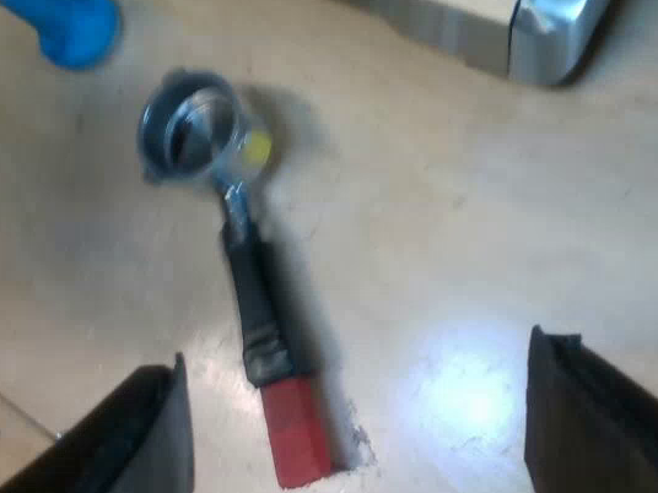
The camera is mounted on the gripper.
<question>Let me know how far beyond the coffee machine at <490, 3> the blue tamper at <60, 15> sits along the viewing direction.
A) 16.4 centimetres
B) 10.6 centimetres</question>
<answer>B</answer>
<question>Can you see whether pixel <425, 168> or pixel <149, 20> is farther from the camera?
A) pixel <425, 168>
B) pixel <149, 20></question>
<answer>B</answer>
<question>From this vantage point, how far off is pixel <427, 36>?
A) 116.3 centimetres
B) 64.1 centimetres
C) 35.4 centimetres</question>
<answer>C</answer>
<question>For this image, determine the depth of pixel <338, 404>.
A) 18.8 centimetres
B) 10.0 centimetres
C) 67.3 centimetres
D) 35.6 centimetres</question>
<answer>D</answer>
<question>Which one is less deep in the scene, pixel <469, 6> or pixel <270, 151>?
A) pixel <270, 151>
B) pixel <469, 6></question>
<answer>B</answer>
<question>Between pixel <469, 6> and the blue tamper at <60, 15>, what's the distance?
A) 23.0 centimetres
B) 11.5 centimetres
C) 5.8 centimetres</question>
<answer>A</answer>
